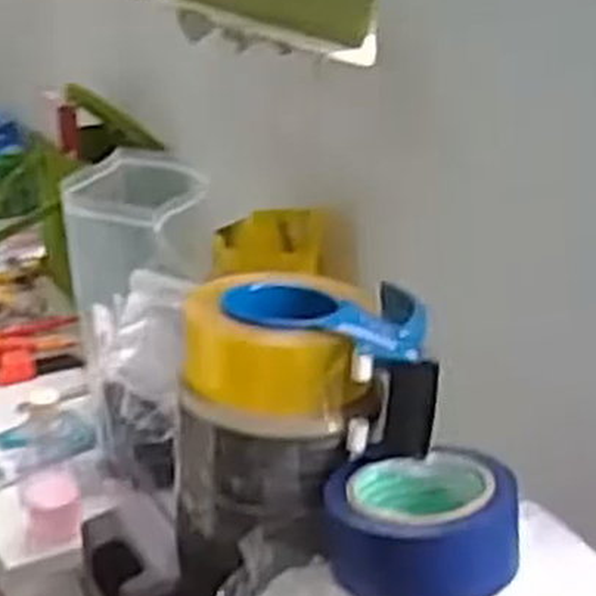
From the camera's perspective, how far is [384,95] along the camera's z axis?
1.138 m

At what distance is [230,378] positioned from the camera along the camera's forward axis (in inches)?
27.22

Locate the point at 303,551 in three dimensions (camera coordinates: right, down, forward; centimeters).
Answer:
(0.3, 15.8, 69.0)

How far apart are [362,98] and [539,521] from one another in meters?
0.575

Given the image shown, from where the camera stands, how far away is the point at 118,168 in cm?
128.9

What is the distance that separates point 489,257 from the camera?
1.053 m

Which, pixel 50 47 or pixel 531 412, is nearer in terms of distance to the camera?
pixel 531 412

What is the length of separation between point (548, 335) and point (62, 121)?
2.826 ft

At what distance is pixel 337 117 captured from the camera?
121.3cm

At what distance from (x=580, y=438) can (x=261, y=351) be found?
445 mm

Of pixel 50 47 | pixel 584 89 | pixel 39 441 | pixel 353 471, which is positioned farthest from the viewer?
pixel 50 47

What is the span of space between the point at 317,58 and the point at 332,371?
2.134 feet

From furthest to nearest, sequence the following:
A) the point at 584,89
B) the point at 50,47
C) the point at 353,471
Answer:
the point at 50,47
the point at 584,89
the point at 353,471

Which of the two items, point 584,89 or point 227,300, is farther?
point 584,89

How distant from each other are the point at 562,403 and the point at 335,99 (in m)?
0.418

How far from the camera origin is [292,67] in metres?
1.283

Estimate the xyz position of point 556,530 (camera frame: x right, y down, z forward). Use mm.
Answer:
(168, 151, 719)

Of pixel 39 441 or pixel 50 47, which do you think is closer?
pixel 39 441

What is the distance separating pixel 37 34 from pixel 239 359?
1.590 m

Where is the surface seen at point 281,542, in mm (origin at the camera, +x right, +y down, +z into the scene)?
(-11, 153, 688)

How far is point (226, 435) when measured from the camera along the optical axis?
26.66 inches

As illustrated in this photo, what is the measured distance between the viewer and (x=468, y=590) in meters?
0.605

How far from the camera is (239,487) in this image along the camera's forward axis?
0.685 metres
